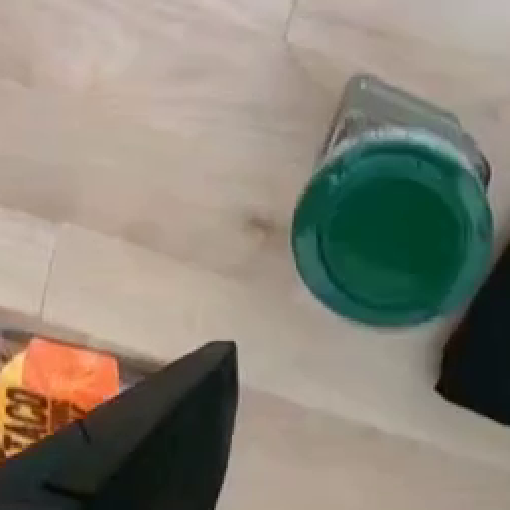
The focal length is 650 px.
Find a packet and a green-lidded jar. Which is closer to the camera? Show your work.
Packet: at (19, 384), depth: about 27.7 cm
Green-lidded jar: at (392, 228), depth: about 14.2 cm
Compare the depths: 14.2 < 27.7
Answer: green-lidded jar
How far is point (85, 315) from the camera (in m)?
0.272
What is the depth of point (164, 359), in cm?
27.9
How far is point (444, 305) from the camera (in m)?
0.148
